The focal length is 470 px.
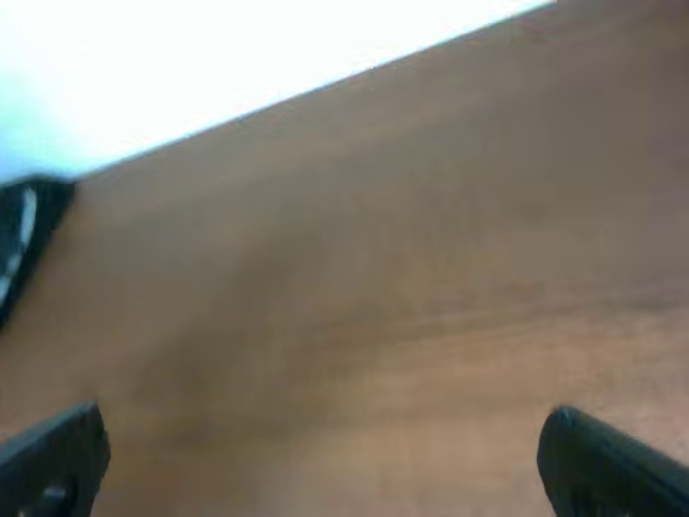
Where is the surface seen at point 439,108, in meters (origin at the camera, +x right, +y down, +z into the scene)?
(0.105, -0.165, 0.517)

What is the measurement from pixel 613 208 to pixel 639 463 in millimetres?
367

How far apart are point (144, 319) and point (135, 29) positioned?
0.37m

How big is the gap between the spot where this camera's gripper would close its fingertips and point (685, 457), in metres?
0.30

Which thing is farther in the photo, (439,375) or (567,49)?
(567,49)

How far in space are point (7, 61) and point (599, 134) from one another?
0.72 metres

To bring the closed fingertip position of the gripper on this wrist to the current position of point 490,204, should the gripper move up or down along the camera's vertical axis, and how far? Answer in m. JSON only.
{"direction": "up", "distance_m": 0.084}

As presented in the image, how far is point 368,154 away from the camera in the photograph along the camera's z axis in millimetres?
521

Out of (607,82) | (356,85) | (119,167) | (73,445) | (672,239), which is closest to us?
(73,445)

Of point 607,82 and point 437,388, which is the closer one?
point 437,388

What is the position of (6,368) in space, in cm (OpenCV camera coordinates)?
(-42.3, 13.8, 55.9)

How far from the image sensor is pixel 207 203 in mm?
582

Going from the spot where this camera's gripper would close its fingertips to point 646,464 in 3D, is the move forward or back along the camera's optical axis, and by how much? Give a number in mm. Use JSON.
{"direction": "back", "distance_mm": 26}

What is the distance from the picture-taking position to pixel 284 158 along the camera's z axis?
22.42 inches

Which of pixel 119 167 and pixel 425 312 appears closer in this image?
pixel 425 312

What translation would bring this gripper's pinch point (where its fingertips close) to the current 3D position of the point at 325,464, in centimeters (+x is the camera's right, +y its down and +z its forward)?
(-1.1, 12.5, 26.5)

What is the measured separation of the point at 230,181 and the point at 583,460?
0.56 metres

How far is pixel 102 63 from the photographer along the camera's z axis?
2.014 feet

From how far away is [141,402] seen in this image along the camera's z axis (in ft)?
1.50

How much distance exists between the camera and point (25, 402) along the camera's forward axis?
1.691 ft

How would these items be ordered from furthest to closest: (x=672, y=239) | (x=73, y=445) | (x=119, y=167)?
(x=119, y=167) → (x=672, y=239) → (x=73, y=445)

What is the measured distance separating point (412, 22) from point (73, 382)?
0.60 metres

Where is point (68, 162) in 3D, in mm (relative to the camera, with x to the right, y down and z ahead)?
(-460, -159, 749)

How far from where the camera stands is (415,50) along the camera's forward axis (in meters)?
0.59

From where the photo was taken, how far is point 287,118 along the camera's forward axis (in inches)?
24.03

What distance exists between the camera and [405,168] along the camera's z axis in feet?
1.60

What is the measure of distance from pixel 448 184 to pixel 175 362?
0.33 m
